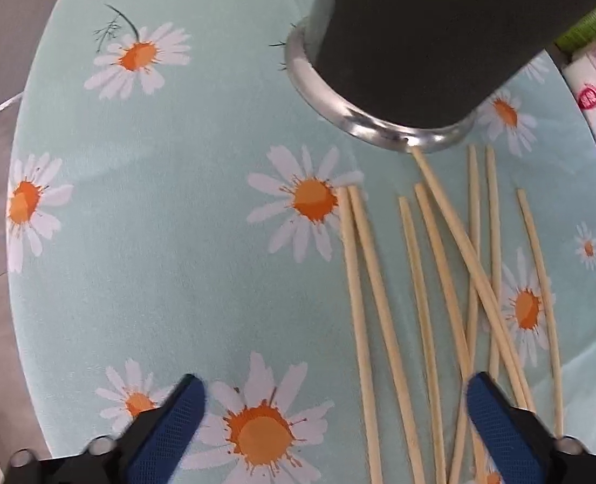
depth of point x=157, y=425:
7.2cm
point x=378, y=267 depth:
14.5cm
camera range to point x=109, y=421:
11.2cm
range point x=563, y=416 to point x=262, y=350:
19.8cm
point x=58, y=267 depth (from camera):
12.4cm
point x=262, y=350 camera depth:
13.0cm
